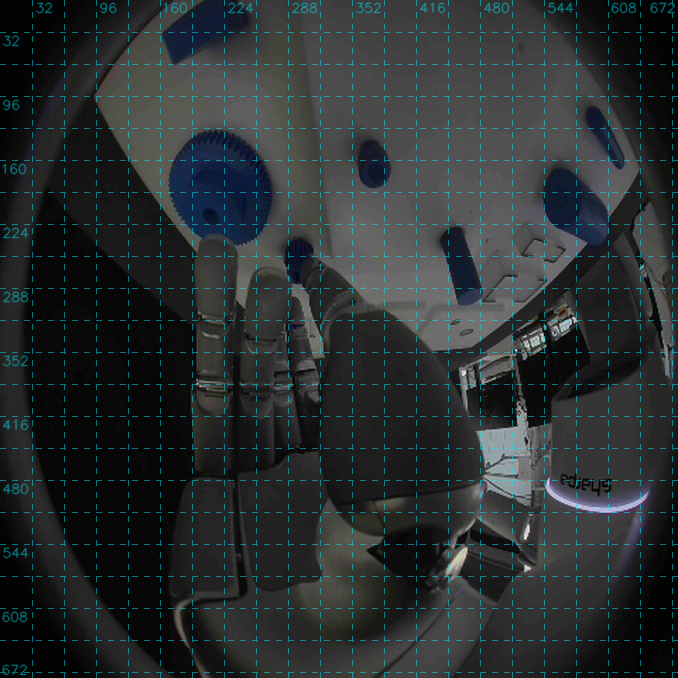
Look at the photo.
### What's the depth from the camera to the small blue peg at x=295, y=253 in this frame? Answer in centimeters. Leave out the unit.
12.4

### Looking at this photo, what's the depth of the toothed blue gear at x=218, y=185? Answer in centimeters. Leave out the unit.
7.0

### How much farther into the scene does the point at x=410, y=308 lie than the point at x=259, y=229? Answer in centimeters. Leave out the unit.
9.7

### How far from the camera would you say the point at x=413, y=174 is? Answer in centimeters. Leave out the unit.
7.5

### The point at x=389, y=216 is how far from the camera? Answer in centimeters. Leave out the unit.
9.8

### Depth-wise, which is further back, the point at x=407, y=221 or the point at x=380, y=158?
point at x=407, y=221

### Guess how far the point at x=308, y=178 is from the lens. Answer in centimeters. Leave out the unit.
9.0

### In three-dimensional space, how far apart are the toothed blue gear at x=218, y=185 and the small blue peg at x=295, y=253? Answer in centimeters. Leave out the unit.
6.3

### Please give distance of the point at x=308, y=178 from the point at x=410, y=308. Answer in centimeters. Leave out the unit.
15.5

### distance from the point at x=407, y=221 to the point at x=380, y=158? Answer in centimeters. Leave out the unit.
4.6

